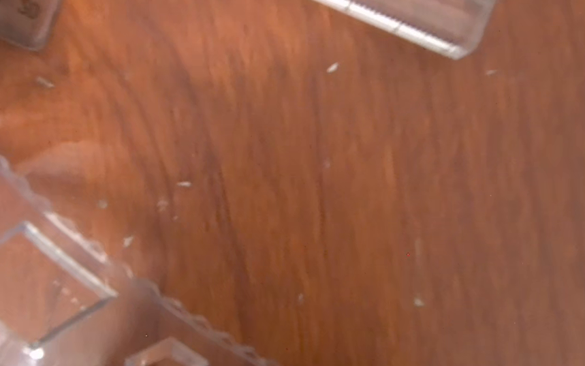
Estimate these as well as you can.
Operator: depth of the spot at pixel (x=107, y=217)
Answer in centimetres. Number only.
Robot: 9.5
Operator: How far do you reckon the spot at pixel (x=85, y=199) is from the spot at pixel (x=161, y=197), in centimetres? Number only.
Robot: 1.7
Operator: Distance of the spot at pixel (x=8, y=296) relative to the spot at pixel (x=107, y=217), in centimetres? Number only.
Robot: 2.6
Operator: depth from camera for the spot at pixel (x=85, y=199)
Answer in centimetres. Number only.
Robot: 9.4
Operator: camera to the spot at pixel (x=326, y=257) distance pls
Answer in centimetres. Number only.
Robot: 9.6
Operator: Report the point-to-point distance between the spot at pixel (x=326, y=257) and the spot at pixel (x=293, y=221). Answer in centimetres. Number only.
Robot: 1.0
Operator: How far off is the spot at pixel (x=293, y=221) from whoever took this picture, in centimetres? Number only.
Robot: 9.6
